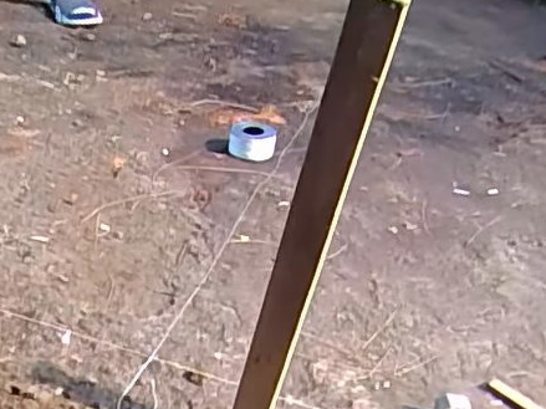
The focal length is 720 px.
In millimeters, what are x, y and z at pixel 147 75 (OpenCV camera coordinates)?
(-267, -273, 1519)

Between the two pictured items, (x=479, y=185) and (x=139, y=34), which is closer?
(x=479, y=185)

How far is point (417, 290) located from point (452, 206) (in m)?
0.281

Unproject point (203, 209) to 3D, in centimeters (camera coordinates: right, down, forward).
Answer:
(-10.8, 0.8, 110.3)

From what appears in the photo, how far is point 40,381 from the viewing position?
74.0cm

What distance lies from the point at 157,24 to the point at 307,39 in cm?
41.9

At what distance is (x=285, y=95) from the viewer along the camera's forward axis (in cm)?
157.9

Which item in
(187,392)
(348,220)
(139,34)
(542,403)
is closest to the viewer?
(187,392)

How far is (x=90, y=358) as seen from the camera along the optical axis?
0.778 meters

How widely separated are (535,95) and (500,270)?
882 millimetres

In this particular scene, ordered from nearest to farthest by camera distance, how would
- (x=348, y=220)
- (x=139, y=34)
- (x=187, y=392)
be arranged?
1. (x=187, y=392)
2. (x=348, y=220)
3. (x=139, y=34)

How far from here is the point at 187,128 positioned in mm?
1352

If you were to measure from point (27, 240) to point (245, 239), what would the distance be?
30.6 cm

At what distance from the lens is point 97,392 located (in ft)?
2.431

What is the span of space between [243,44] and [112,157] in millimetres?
764

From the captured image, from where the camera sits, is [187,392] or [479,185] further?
[479,185]

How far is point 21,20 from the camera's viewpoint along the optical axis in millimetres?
1636

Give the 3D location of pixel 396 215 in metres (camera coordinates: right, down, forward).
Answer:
(0.201, 0.019, 1.192)

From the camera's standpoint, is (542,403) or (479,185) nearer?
(542,403)

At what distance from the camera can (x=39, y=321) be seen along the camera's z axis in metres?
0.816

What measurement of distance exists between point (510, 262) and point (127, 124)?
69.5cm

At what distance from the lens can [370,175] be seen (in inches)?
51.40

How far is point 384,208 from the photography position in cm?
120.5
